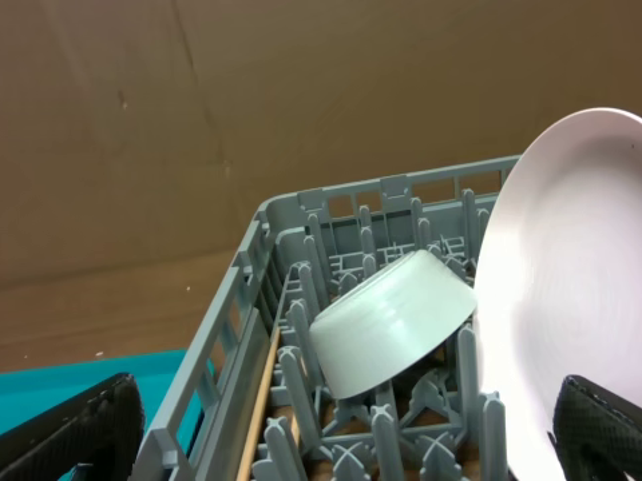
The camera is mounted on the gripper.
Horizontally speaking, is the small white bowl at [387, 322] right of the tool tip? Yes.
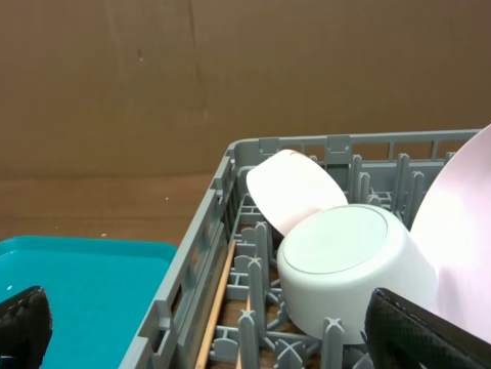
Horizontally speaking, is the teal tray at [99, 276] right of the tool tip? No.
